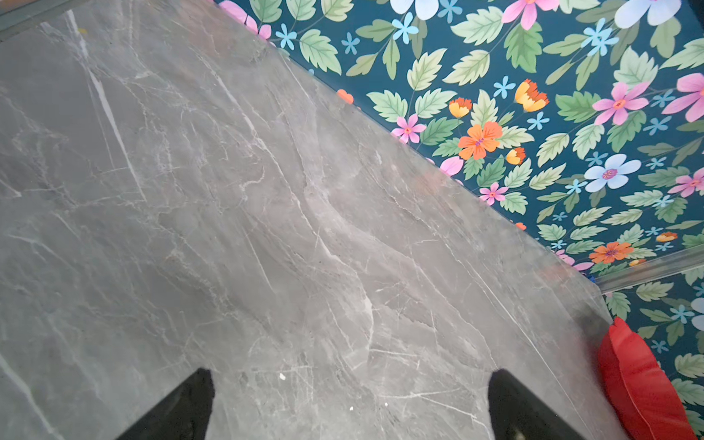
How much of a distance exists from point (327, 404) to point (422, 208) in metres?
0.30

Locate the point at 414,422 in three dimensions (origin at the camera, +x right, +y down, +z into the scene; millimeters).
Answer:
(62, 187, 276)

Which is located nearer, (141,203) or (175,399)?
(175,399)

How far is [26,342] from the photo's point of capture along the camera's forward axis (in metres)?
0.16

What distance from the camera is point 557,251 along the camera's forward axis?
733 mm

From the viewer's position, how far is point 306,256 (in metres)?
0.30

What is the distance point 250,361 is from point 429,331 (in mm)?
213

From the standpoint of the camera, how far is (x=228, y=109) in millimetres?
331

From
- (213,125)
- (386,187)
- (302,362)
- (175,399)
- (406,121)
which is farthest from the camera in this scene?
(406,121)

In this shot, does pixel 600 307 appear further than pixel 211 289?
Yes

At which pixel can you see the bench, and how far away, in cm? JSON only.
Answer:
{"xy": [226, 189], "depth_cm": 28.1}

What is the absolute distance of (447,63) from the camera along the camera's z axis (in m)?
0.46

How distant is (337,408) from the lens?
24.2cm

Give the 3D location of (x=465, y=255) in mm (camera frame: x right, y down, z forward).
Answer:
(186, 55, 462)

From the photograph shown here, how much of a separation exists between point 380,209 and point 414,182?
11.5 cm

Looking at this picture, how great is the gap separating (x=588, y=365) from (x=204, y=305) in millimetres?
672

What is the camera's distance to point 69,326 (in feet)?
0.58

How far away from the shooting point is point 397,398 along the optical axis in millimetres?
278
